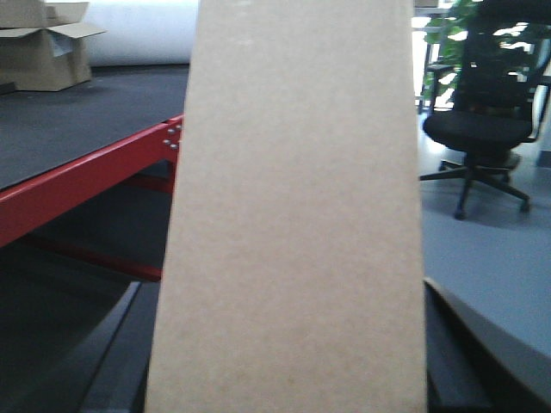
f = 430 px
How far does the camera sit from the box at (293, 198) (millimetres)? 83 mm
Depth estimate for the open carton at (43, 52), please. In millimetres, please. 1655 mm
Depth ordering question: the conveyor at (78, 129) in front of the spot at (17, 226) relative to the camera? nope
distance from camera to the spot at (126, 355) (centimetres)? 7.8 cm
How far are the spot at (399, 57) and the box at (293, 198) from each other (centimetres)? 3.7 cm
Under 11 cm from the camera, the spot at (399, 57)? yep
